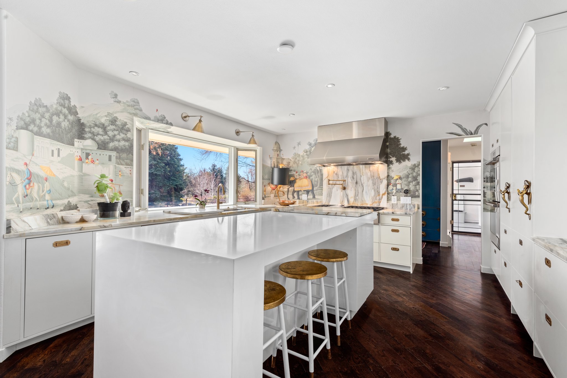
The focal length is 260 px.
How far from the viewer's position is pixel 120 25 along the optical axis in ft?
6.33

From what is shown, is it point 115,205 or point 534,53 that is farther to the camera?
point 115,205

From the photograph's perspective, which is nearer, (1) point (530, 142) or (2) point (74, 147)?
(1) point (530, 142)

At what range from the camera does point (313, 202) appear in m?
5.41

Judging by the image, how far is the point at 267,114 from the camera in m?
4.23

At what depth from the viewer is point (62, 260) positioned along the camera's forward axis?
80.1 inches

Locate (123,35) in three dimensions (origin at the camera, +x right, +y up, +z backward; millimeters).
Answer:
(-1265, 1219, -2045)

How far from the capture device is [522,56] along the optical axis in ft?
7.11

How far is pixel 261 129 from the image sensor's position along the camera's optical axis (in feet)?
17.6

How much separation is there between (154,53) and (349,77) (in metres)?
1.93

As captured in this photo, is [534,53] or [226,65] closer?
[534,53]

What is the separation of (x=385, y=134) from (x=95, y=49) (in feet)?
13.4

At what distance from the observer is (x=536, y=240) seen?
1.78 m

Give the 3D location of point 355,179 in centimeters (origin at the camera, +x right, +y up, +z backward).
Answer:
(136, 19, -489)

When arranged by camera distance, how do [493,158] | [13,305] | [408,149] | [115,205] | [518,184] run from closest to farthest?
[13,305], [518,184], [115,205], [493,158], [408,149]

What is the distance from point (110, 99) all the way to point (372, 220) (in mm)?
3126

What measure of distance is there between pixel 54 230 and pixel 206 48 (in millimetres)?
1903

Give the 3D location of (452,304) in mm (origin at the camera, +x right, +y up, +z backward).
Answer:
(1738, -1186, -2654)

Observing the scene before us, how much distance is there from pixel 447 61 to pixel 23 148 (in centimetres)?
370

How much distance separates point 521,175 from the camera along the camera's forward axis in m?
2.13

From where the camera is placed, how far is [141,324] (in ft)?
3.95

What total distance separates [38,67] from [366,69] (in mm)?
2907

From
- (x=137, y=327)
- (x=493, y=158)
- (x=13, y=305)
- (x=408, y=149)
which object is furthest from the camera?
(x=408, y=149)
